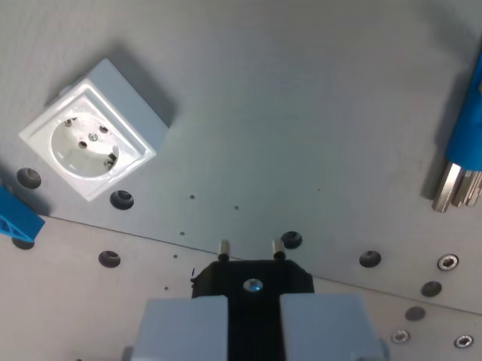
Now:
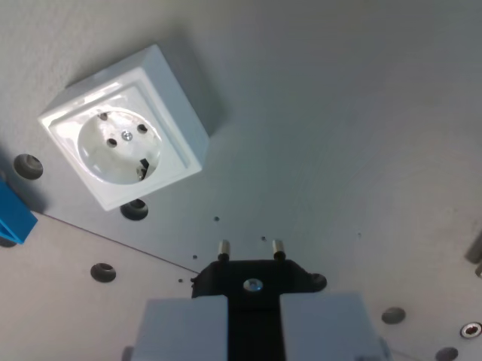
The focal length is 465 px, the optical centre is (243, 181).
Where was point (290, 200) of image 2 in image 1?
[251, 170]
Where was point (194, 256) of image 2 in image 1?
[182, 233]
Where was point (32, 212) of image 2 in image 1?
[39, 216]
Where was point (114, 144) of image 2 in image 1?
[84, 145]
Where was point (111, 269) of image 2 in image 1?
[116, 256]
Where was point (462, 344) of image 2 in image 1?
[442, 276]
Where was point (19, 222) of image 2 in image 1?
[28, 224]
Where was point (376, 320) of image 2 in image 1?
[355, 266]
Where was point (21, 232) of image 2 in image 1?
[31, 232]
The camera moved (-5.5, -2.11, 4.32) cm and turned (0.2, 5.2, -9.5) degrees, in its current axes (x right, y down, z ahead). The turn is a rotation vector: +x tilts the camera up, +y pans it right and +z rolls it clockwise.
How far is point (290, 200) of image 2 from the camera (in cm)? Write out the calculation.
Match in image 1: (251, 170)
Lens distortion: small
With the camera's turn undone = (251, 170) rotated by (-0.2, -5.2, 9.5) degrees = (211, 170)
Shift in x = 211 - 290 = -79 px
Pixels from centre = 211 - 243 = -32 px
Depth = (focal length * move right - pixels from centre * move ahead) / shift = (465 * (-5.5) - (-32) * 4.32) / (-79) = (-2557.5 - (-138.24)) / (-79) = -2419.26 / (-79) = 30.6 cm
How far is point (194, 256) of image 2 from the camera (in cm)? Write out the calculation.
Match in image 1: (182, 233)
Lens distortion: small
With the camera's turn undone = (182, 233) rotated by (-0.2, -5.2, 9.5) degrees = (131, 221)
Shift in x = 131 - 194 = -63 px
Pixels from centre = 131 - 243 = -112 px
Depth = (focal length * move right - pixels from centre * move ahead) / shift = (465 * (-5.5) - (-112) * 4.32) / (-63) = (-2557.5 - (-483.84)) / (-63) = -2073.66 / (-63) = 32.9 cm
